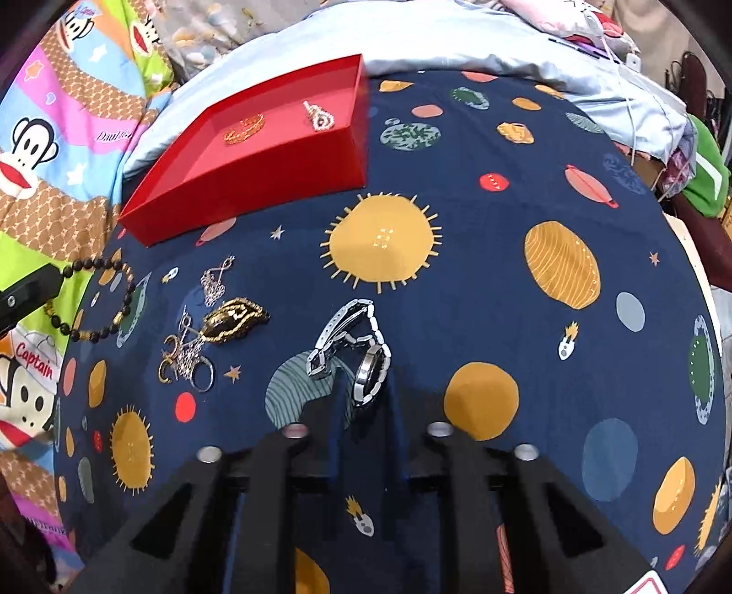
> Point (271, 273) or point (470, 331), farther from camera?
Point (271, 273) is further.
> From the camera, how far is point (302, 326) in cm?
14.9 cm.
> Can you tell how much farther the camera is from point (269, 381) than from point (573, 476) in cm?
Close to 5.3 cm.
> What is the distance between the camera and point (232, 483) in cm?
Depth: 6.2 cm.
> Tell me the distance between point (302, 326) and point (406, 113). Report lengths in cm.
Around 22.8 cm.
